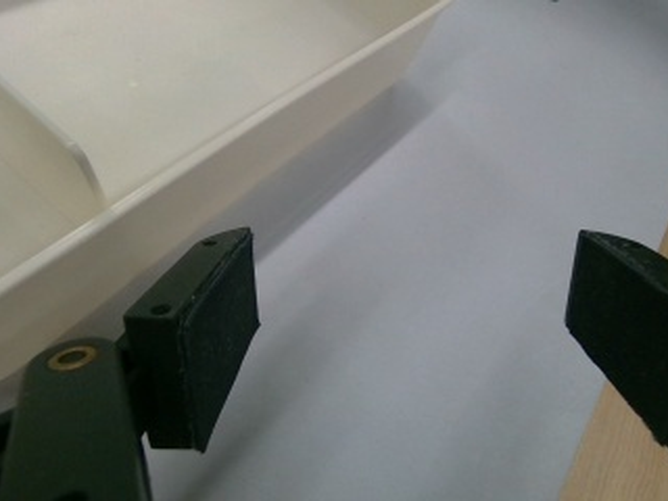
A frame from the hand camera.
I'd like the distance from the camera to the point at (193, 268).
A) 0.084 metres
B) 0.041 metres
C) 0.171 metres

A) 0.084 metres

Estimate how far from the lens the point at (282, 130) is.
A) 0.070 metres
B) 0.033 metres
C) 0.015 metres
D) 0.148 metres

D) 0.148 metres

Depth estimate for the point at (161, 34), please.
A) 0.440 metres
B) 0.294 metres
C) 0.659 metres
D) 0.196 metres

D) 0.196 metres

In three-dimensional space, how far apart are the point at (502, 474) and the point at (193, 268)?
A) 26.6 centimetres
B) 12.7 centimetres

B) 12.7 centimetres

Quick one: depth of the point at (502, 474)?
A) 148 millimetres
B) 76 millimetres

A) 148 millimetres

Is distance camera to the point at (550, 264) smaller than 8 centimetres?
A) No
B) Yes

A) No

